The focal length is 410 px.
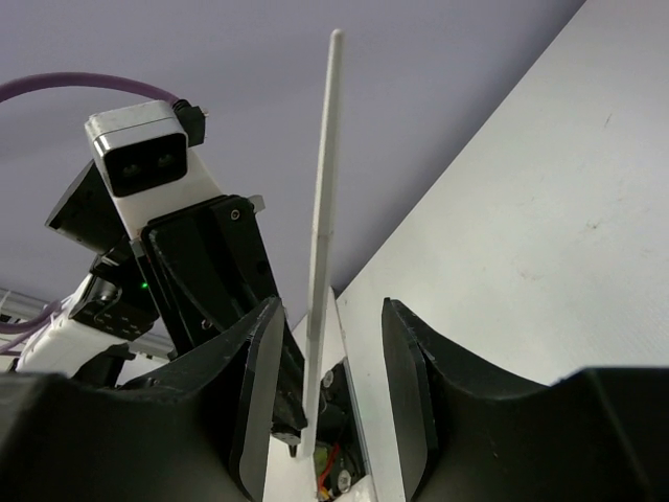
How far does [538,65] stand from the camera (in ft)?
1.974

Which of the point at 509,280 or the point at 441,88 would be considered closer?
the point at 509,280

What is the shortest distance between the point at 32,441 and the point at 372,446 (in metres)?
0.605

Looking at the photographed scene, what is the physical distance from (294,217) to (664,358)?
567 millimetres

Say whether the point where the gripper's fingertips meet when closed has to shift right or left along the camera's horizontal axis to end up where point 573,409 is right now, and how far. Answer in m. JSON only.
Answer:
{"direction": "right", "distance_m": 0.022}

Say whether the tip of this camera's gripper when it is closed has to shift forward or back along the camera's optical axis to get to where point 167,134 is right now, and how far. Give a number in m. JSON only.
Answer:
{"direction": "forward", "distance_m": 0.045}

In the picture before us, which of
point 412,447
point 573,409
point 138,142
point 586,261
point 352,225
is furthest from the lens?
point 352,225

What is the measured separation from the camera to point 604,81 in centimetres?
49.2

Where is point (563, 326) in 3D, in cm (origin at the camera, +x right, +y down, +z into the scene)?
(23.6, 7.9, 41.4)

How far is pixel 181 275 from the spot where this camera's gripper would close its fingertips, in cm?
9.7

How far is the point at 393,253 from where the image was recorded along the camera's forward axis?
723 mm

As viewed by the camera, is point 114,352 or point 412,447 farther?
point 114,352

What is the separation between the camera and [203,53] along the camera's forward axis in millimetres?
566

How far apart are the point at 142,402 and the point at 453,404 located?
0.043 meters

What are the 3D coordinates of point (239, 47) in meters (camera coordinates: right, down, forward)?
(-0.129, -0.286, 0.580)

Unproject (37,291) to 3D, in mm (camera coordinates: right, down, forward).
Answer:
(-525, 75, 727)

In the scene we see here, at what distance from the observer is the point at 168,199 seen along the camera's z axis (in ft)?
0.744

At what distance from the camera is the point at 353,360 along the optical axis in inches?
27.37

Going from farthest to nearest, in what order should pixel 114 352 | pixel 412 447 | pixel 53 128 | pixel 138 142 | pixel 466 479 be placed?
pixel 53 128, pixel 114 352, pixel 138 142, pixel 412 447, pixel 466 479

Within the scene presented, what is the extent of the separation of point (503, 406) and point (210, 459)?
0.160 feet

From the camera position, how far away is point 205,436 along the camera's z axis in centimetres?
6.5

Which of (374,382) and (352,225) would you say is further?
(352,225)

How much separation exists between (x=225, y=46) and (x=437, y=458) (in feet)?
2.041

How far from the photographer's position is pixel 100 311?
13.02 inches

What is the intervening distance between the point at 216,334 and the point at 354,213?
0.564m

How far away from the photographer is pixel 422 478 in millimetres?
84

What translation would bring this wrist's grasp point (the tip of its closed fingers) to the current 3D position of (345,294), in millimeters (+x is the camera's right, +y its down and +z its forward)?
(29, 68, 660)
